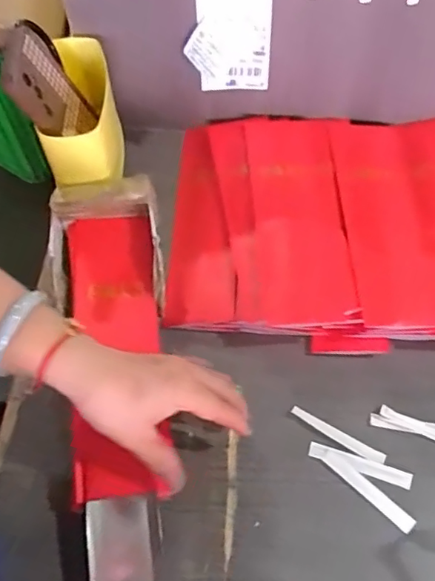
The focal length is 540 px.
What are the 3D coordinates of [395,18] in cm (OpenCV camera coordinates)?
(18.3, -27.9, 54.3)

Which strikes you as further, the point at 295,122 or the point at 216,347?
the point at 295,122

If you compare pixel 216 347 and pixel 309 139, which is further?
pixel 309 139

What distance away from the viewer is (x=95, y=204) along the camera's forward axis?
551 mm

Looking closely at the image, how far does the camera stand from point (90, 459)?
442 millimetres

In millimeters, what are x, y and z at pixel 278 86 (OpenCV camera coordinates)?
(71, -236, 622)

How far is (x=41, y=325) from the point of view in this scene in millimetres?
405

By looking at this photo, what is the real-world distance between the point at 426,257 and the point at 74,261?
14.07 inches

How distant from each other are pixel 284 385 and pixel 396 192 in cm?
25.1

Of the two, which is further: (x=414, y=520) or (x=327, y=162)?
(x=327, y=162)

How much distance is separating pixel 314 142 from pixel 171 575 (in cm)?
47.2

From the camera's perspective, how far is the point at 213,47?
571 millimetres

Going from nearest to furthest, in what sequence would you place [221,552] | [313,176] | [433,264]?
[221,552]
[433,264]
[313,176]

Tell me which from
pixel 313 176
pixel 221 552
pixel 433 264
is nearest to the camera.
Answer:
pixel 221 552

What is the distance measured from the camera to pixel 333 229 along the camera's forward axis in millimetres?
561

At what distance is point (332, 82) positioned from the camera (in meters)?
0.614

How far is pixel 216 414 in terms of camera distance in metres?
0.419

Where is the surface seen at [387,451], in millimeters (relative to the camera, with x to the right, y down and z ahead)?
(154, 146, 472)

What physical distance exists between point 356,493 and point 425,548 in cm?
7.0

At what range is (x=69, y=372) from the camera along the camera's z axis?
0.394 meters

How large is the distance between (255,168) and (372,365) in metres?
0.249

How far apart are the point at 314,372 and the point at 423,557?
18.3 cm

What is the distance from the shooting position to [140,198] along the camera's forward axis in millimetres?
555
